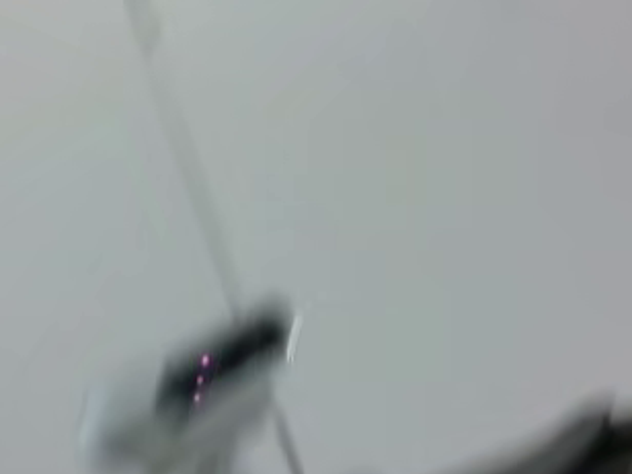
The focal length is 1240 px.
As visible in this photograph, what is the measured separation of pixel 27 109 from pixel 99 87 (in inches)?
1.85

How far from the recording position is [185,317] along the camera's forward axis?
0.781 meters

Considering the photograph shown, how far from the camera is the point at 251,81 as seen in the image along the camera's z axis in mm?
790

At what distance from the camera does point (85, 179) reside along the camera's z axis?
776 mm

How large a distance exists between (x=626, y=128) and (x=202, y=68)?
280 mm

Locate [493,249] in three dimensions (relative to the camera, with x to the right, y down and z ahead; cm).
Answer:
(11.5, 0.8, 80.8)

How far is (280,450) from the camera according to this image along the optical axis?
2.578 feet

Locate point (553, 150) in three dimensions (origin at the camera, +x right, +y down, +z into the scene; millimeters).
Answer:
(154, -56, 815)

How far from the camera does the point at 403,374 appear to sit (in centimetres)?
79.8

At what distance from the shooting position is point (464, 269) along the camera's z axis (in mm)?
805

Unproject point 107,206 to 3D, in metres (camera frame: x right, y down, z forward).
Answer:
(-0.131, -0.019, 0.777)

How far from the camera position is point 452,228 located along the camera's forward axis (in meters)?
0.805

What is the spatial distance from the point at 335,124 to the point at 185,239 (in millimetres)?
121

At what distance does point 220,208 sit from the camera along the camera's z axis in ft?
2.578

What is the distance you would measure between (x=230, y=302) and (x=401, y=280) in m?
0.110

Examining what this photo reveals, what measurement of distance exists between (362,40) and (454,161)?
0.323 ft

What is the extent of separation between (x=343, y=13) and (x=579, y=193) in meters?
0.193

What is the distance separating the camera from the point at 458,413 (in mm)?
801
